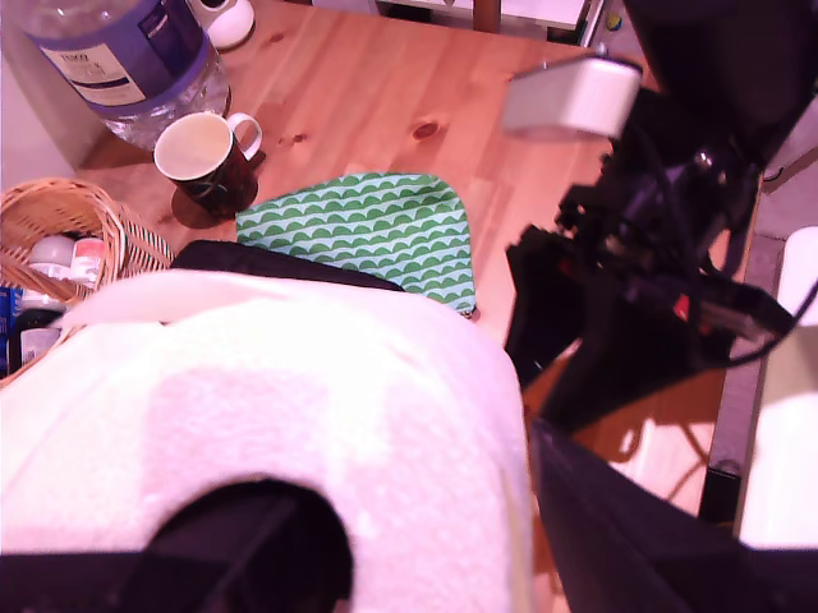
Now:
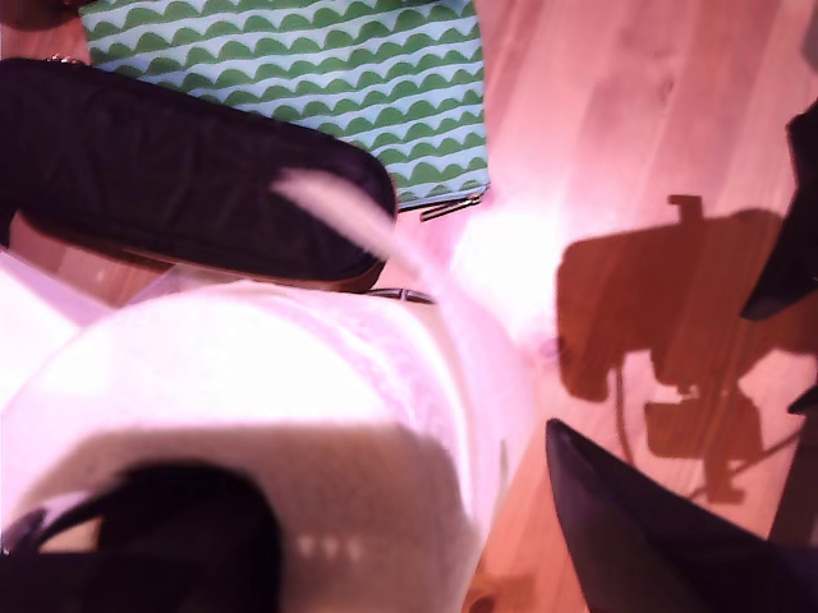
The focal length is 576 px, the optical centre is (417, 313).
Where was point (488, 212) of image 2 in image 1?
[477, 324]
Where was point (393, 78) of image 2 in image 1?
[414, 245]
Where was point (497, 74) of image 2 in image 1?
[481, 242]
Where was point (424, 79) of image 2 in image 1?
[433, 245]
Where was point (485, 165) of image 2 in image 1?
[472, 293]
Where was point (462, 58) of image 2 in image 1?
[455, 232]
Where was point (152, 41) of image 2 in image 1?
[274, 230]
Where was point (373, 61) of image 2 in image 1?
[402, 236]
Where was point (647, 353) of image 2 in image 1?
hidden
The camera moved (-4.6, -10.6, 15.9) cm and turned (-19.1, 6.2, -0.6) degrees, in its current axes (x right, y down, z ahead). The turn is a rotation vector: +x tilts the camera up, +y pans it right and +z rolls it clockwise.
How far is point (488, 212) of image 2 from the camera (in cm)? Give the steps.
Same point in image 1: (477, 324)
Lens distortion: small
With the camera's turn undone = (477, 324) rotated by (19.1, -6.2, 0.6) degrees = (416, 126)
Shift in y = 126 − 212 = -86 px
Pixels from centre = 126 − 313 = -187 px
Depth = (focal length × move down − pixels from centre × move ahead) ÷ shift = (576 × (-10.6) − (-187) × 15.9) ÷ (-86) = (-6105.6 − (-2973.3)) ÷ (-86) = -3132.3 ÷ (-86) = 36.4 cm
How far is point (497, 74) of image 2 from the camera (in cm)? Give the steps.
Same point in image 1: (481, 242)
Lens distortion: small
With the camera's turn undone = (481, 242) rotated by (19.1, -6.2, 0.6) degrees = (423, 32)
Shift in x = 423 − 497 = -74 px
Pixels from centre = 423 − 417 = 6 px
Depth = (focal length × move right − pixels from centre × move ahead) ÷ shift = (576 × (-4.6) − 6 × 15.9) ÷ (-74) = (-2649.6 − 95.4) ÷ (-74) = -2745 ÷ (-74) = 37.1 cm
